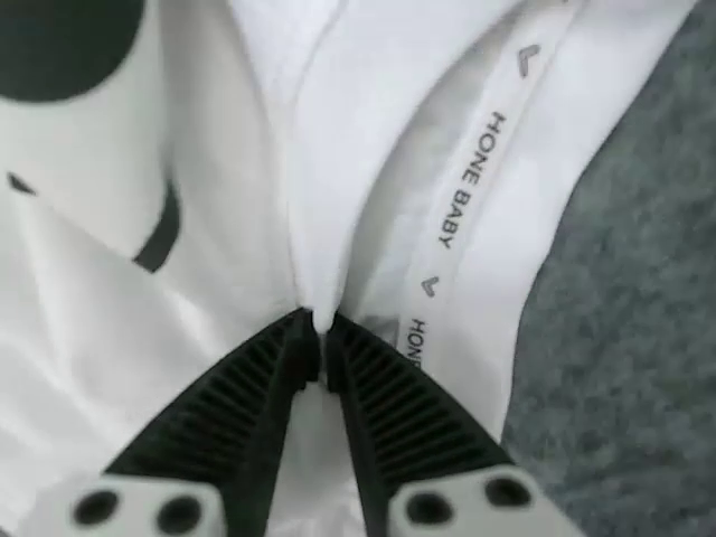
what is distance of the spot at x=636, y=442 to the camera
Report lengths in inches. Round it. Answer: 5 in.
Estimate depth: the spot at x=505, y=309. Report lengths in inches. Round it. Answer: 5 in.
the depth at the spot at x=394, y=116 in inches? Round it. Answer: 4 in.
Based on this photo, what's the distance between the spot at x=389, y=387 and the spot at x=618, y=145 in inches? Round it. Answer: 3 in.
